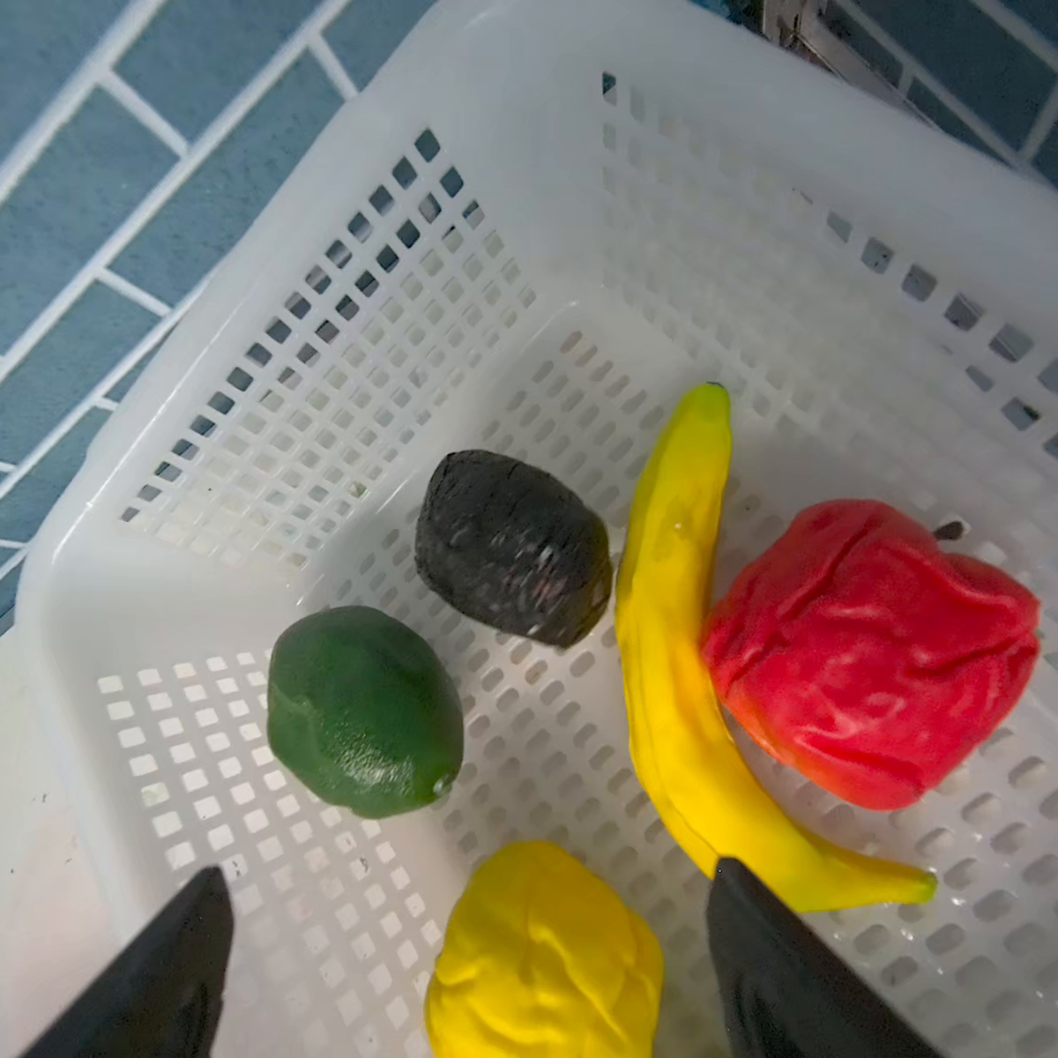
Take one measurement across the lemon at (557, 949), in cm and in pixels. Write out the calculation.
Actual span ≈ 6.2 cm
Opposite edges: (443, 949), (660, 949)
Span in the image = 660 - 443 = 217 px
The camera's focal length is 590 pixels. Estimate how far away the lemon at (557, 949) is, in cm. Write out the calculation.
Distance from the camera = focal length × actual span / span in the image = 590 × 6.2 / 217 = 16.9 cm
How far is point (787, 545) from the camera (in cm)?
16.4
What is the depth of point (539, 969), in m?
0.16
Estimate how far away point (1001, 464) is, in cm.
14.3
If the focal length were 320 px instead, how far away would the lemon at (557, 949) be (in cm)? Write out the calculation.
Distance from the camera = focal length × actual span / span in the image = 320 × 6.2 / 217 = 9.1 cm
